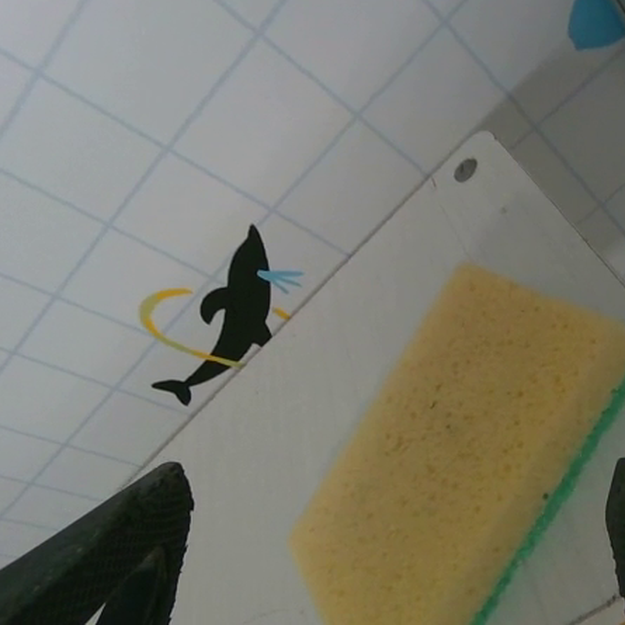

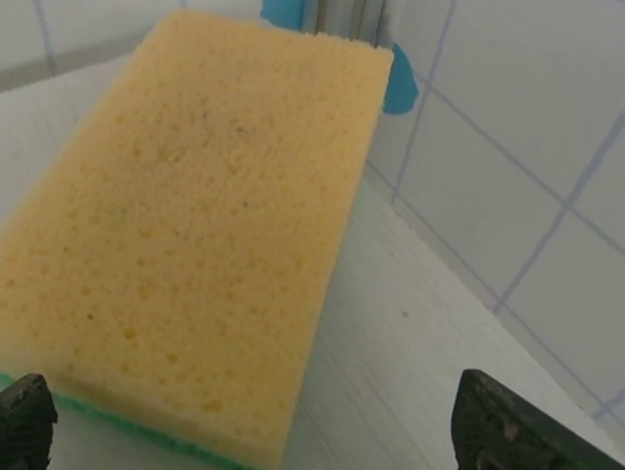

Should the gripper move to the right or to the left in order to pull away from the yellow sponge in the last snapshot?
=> right
